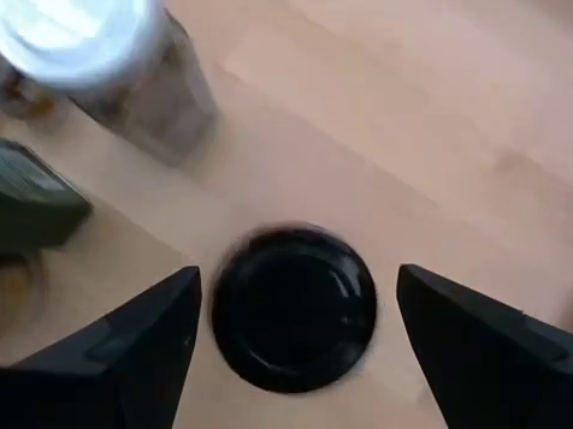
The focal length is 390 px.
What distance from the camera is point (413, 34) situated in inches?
8.72

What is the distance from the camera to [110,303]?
0.208 metres

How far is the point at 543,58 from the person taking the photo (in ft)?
0.731

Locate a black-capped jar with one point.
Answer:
[295,307]

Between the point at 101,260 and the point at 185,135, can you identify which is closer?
the point at 185,135

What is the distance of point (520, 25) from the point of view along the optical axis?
22.3 centimetres

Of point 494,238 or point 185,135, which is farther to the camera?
point 494,238

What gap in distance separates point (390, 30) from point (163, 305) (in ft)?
0.675

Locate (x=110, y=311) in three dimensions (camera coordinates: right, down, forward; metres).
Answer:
(-0.095, 0.053, 0.208)

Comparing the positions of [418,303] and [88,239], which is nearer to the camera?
[418,303]

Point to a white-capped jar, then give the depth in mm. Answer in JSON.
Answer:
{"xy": [82, 35], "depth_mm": 106}

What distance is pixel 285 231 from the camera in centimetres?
21.1

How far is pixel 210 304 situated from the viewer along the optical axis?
0.210 meters

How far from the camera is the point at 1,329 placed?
17.5cm

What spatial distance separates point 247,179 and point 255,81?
0.055m

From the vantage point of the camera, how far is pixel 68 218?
187 mm

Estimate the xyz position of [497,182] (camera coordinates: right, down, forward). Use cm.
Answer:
(11.4, -1.8, 21.8)

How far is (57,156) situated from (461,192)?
0.223 meters

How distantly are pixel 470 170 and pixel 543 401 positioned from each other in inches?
6.85
